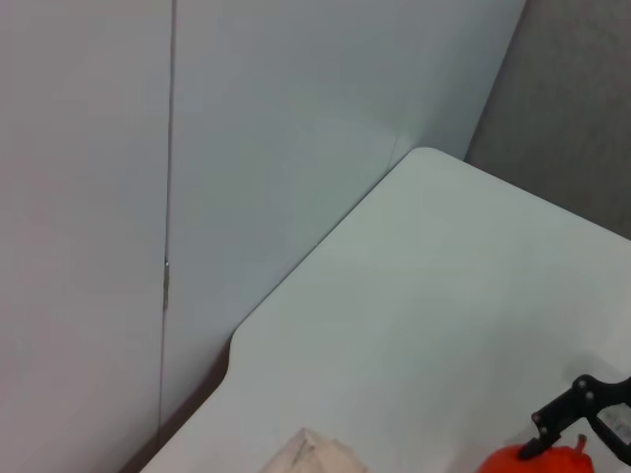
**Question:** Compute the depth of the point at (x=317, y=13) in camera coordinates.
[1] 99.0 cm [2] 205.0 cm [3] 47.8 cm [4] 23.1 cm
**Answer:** [3]

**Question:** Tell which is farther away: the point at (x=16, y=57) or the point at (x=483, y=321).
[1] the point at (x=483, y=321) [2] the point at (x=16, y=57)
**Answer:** [1]

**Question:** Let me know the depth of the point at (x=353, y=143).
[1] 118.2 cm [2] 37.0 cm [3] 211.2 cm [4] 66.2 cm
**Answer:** [4]

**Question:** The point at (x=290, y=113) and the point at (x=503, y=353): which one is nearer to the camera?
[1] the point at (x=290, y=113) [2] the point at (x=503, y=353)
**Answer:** [1]

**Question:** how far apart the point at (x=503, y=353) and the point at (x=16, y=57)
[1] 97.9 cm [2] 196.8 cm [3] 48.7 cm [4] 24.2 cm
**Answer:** [3]

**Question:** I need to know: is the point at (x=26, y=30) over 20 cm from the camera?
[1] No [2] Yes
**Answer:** [2]

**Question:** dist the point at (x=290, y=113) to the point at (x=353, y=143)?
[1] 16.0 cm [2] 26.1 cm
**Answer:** [1]

